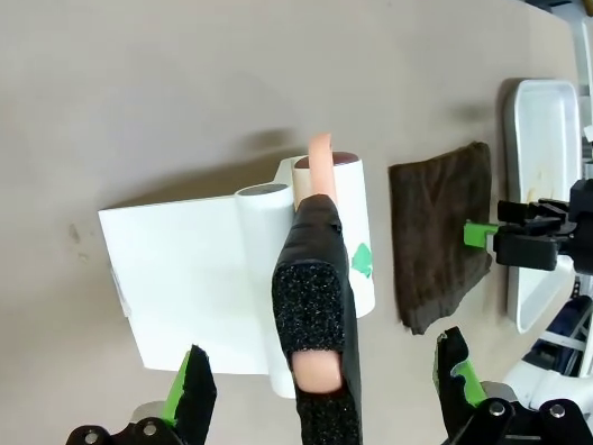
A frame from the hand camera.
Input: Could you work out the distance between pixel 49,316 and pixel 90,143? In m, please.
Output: 0.101 m
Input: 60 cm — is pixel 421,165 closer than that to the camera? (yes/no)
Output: yes
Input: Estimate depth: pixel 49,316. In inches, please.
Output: 7.8 in
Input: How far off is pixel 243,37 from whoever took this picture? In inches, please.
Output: 9.7 in
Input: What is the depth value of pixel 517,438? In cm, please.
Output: 7.9 cm
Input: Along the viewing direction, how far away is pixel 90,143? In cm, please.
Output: 20.1 cm
